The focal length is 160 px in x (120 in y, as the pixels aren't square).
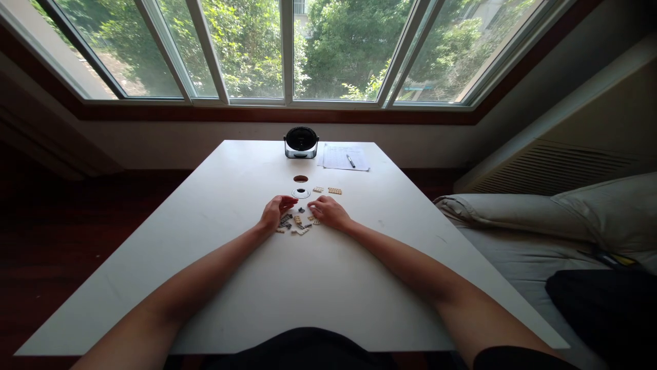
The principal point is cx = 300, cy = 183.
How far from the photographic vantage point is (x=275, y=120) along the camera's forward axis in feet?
4.569

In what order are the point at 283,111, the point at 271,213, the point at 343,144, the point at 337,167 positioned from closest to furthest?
the point at 271,213
the point at 337,167
the point at 343,144
the point at 283,111

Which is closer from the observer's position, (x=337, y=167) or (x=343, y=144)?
(x=337, y=167)

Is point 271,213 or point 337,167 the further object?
point 337,167

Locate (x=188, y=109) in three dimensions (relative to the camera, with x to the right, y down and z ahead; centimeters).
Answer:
(-86.8, -76.3, 124.0)

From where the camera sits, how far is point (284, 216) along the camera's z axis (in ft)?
1.608

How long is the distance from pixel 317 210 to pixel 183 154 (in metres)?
1.690

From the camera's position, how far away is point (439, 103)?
132.7 cm

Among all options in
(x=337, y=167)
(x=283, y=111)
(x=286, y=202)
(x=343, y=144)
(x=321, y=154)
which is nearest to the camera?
(x=286, y=202)

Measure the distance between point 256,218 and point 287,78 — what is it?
119.9cm

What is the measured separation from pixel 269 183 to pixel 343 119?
1159 millimetres

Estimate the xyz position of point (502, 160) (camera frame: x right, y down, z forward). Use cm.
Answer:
(170.6, -26.6, 134.5)

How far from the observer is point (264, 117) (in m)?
1.334

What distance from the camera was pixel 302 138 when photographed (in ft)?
2.359

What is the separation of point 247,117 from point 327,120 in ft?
2.250

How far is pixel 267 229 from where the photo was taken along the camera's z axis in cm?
40.1

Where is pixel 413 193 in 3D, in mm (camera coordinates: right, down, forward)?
(421, 48, 596)

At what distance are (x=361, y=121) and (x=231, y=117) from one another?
111.7 centimetres

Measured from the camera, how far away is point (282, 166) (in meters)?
0.750

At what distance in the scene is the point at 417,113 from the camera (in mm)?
1339

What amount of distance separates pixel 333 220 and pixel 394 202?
0.926ft

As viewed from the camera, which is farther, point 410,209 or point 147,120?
point 147,120

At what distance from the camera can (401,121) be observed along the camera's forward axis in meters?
1.430
